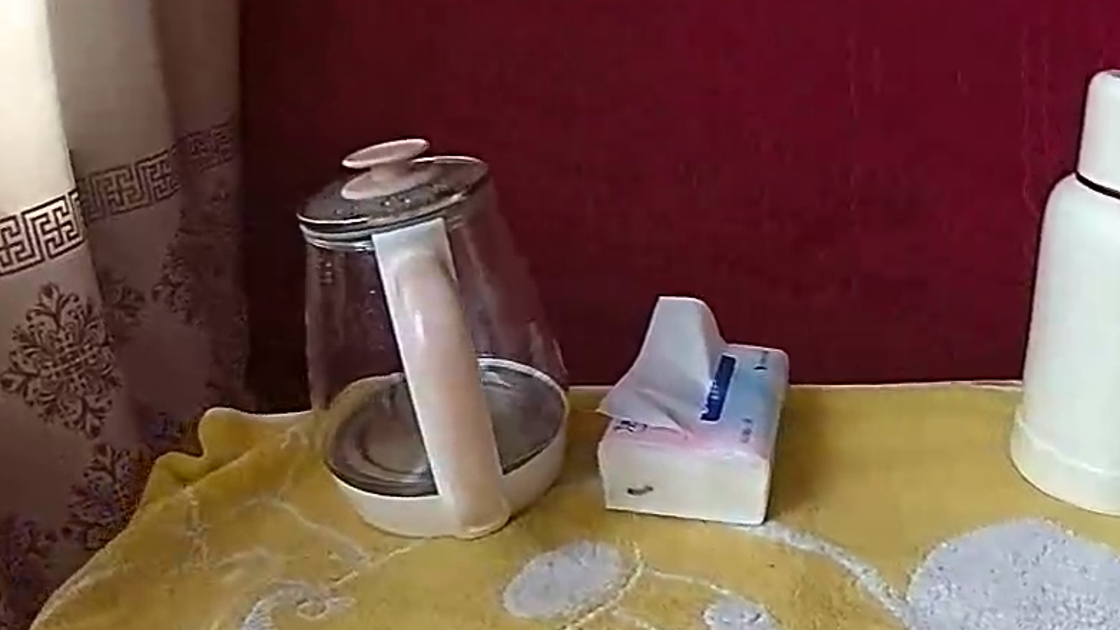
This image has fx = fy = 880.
Question: How far should the jaws open to grab the tissue pack, in cm? Format: JSON
Answer: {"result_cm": 9.7}

Question: Find the depth of the tissue pack. In cm, please. Format: JSON
Answer: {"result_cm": 49.4}

